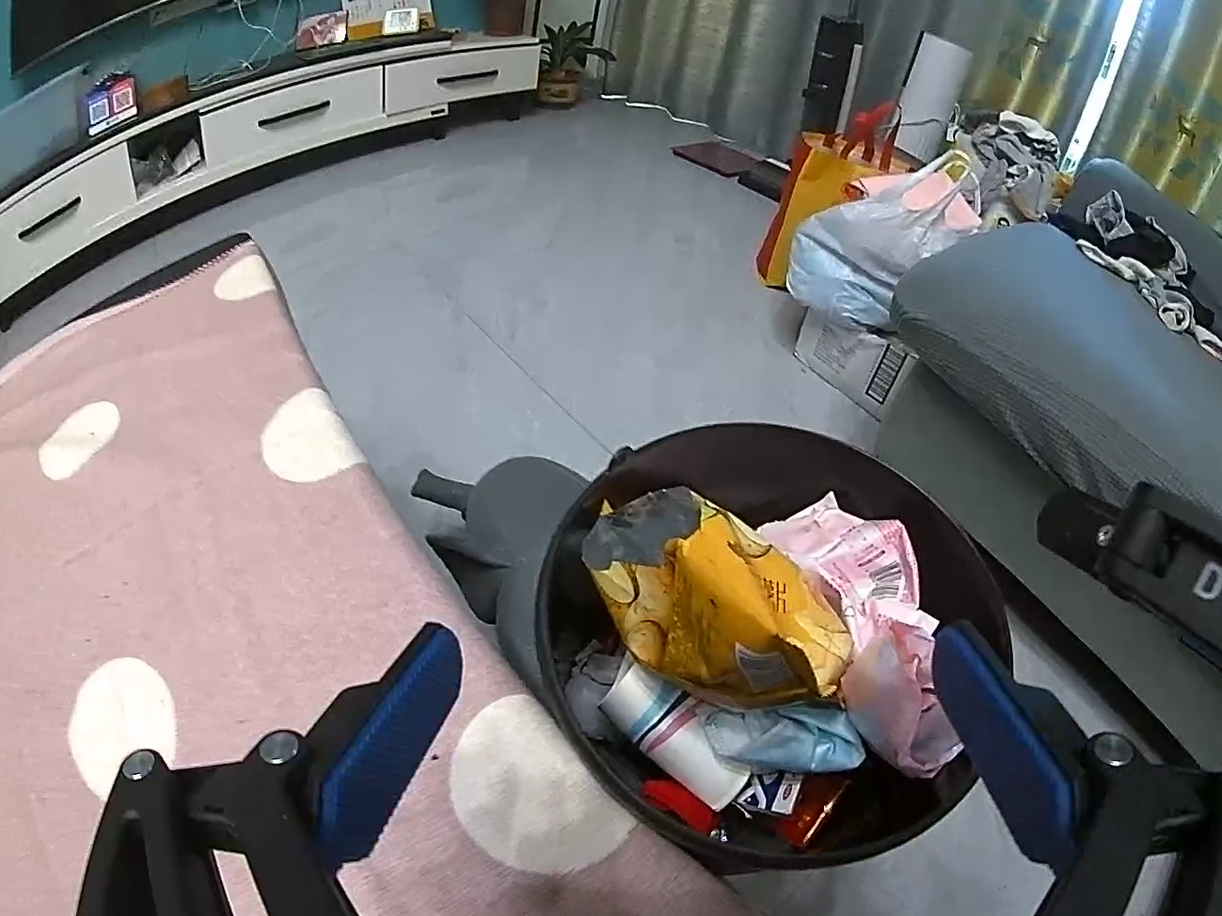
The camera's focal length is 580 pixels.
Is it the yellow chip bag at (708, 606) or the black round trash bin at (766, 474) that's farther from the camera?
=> the black round trash bin
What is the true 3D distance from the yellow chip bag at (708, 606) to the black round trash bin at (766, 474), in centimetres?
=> 13.6 cm
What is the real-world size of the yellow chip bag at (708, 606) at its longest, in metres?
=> 0.130 m
